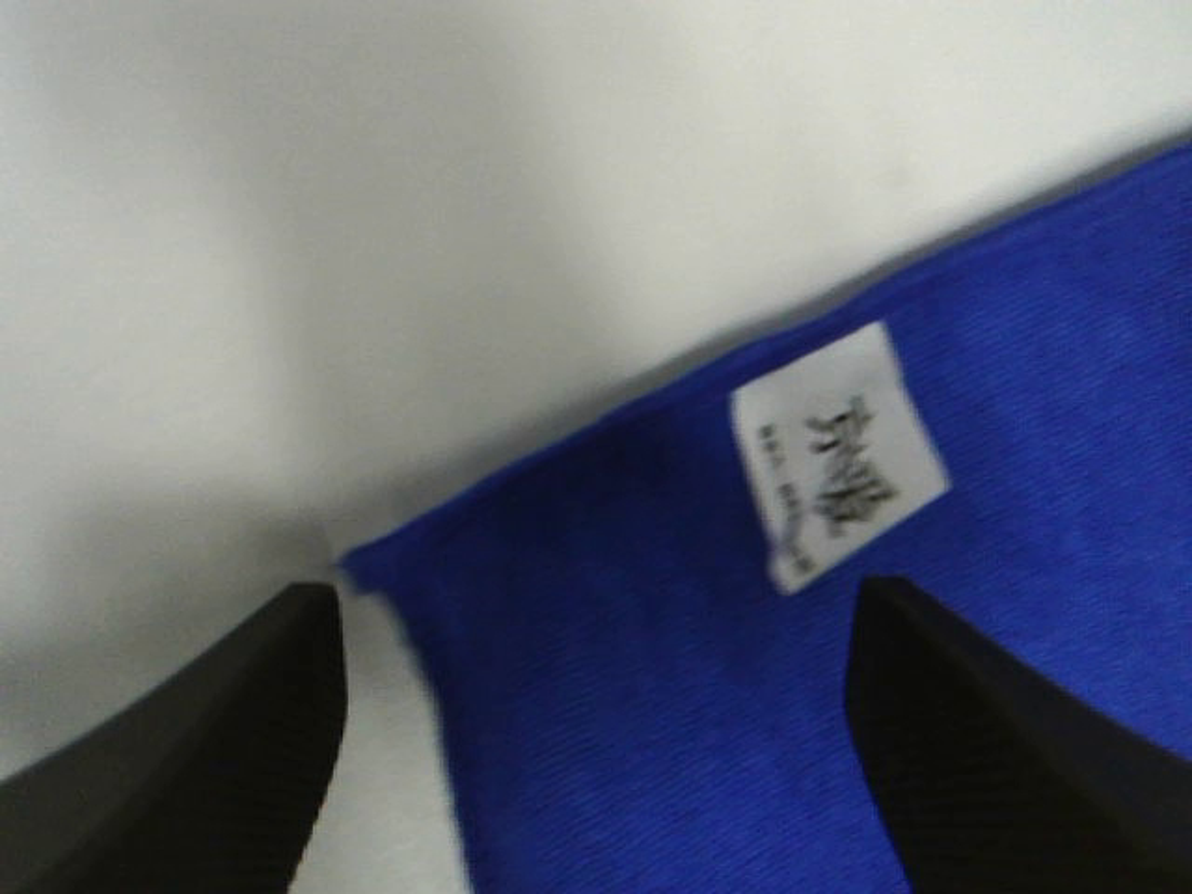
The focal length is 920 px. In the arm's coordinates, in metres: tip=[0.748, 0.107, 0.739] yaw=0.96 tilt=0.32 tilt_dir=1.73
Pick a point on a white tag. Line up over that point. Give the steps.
White tag: pixel (839, 453)
Spot straight below the gripper: (572, 616)
Offset right in the picture ≈ 0.041 m
Offset up in the picture ≈ 0.023 m
Picture right, in the arm's axes = (cos(yaw), sin(yaw)) = (cos(0.96), sin(0.96)) = (0.574, 0.819)
Picture up, in the arm's axes = (-sin(yaw), cos(yaw)) = (-0.819, 0.574)
Move = offset right · picture right + offset up · picture up = 0.041 · (0.574, 0.819) + 0.023 · (-0.819, 0.574) = (0.005, 0.047) m
New position = tip + move = (0.748, 0.107) + (0.005, 0.047) = (0.753, 0.154) m
Distance to move = √(0.005² + 0.047²) = 0.047 m
Lined up before the move (within 0.02 m)? 0.047 ≥ 0.02, so no
